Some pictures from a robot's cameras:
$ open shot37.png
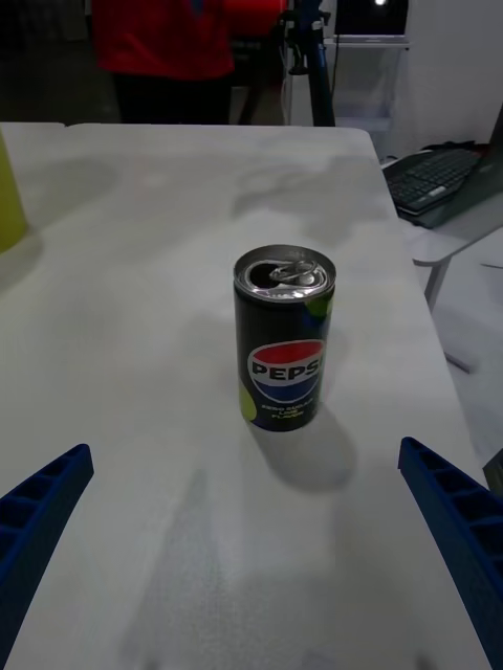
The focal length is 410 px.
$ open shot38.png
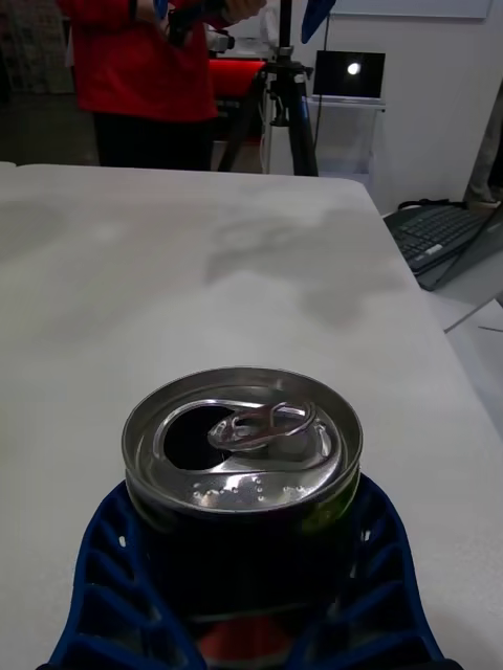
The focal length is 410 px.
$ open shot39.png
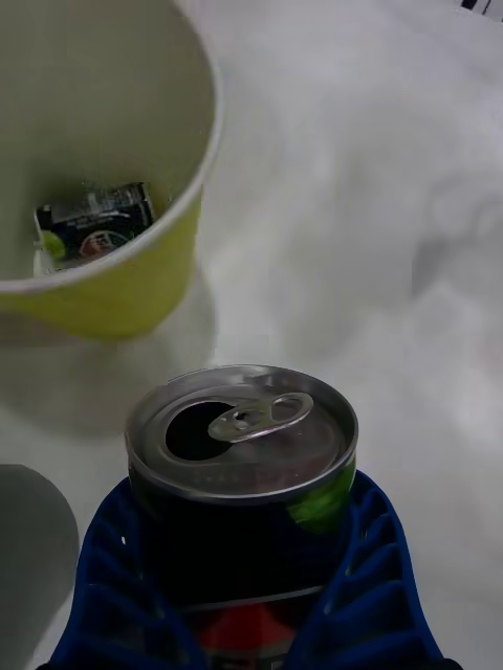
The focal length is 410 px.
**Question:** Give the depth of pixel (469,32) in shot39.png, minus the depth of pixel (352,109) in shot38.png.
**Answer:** -159.6 centimeters

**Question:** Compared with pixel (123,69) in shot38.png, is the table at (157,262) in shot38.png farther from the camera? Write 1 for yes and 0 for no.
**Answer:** 0

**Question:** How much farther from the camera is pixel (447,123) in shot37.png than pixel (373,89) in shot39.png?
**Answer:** 179.5 centimeters

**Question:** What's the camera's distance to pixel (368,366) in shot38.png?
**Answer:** approximately 28.2 centimeters

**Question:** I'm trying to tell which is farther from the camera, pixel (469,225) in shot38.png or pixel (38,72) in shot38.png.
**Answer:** pixel (38,72) in shot38.png

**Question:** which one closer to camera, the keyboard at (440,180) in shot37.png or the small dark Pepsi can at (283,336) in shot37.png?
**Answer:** the small dark Pepsi can

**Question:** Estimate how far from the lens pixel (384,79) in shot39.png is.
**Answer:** approximately 51.0 centimeters

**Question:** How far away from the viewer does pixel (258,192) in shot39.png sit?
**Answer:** approximately 45.9 centimeters

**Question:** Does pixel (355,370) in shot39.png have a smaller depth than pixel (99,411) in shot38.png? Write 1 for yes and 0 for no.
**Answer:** 0

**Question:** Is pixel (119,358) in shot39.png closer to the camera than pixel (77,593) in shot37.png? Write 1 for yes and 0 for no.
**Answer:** 0

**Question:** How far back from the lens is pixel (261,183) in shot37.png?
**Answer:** approximately 57.6 centimeters

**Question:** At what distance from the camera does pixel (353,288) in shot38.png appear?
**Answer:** approximately 37.6 centimeters

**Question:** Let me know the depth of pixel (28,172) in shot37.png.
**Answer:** approximately 63.0 centimeters

